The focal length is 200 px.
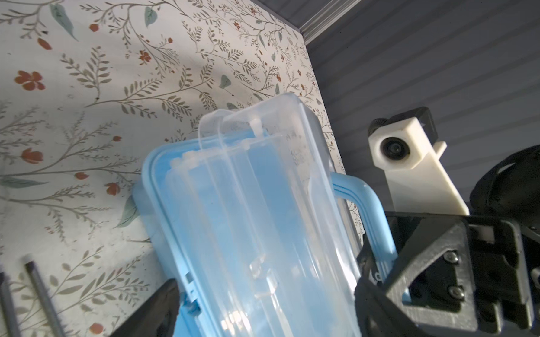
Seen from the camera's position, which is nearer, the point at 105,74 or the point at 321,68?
the point at 105,74

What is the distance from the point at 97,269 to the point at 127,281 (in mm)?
25

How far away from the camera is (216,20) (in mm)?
357

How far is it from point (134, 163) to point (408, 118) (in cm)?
24.9

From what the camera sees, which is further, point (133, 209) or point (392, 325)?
point (133, 209)

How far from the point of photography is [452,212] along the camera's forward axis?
0.16 metres

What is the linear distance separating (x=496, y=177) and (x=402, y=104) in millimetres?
446

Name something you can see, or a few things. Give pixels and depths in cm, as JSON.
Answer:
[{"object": "blue handle", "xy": [370, 208], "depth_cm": 13.3}]

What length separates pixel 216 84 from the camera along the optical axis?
0.32 m

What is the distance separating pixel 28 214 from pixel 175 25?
265 millimetres

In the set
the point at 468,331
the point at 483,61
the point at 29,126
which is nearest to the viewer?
the point at 468,331

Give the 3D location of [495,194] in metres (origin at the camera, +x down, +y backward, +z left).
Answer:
(0.022, -0.180, -0.197)

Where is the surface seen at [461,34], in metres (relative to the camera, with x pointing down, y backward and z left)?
(-0.289, -0.481, -0.440)

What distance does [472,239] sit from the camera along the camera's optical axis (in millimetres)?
145

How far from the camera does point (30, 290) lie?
13.5 cm

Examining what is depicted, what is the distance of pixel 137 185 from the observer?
7.70 inches

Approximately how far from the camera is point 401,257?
0.13 metres

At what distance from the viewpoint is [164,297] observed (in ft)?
0.26
